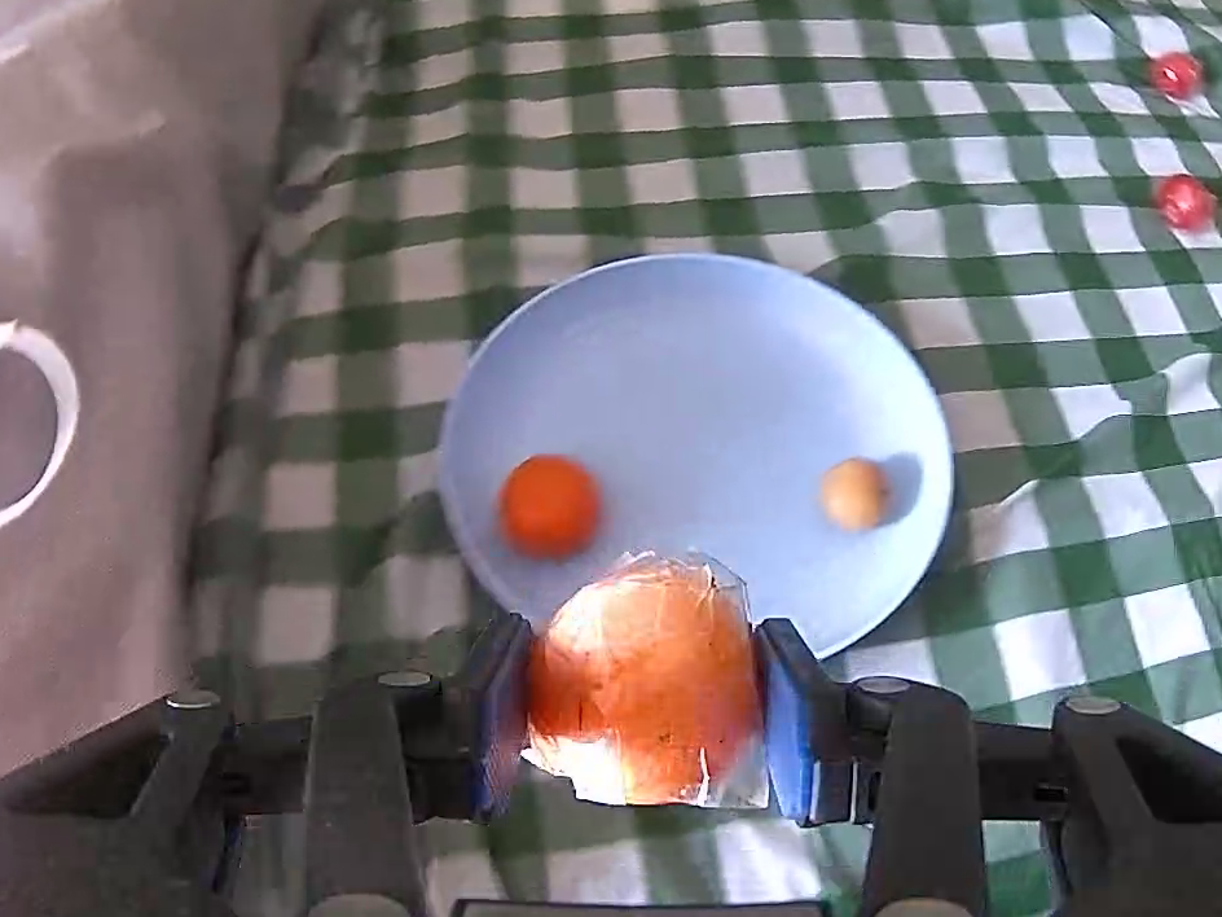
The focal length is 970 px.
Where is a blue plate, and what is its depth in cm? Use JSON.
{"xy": [703, 369], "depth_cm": 40.1}
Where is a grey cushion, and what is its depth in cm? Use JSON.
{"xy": [69, 123], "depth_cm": 29.4}
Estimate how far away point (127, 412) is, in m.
0.271
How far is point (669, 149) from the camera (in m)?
0.495
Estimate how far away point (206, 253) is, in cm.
34.7
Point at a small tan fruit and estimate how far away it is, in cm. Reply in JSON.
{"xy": [855, 495], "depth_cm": 35.3}
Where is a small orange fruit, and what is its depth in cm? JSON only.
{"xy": [550, 501], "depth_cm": 34.0}
